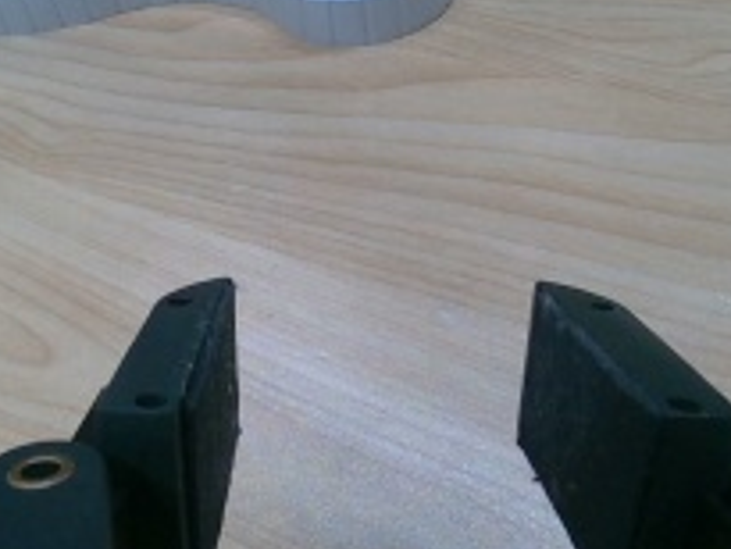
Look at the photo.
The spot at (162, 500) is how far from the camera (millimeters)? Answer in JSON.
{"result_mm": 73}
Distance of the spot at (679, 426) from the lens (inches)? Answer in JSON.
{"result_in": 2.8}
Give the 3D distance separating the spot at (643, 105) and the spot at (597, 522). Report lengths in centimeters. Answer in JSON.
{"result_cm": 14.7}
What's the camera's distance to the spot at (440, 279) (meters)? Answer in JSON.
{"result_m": 0.170}
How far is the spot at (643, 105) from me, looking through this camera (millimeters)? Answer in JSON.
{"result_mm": 203}
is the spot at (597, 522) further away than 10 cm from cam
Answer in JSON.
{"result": false}
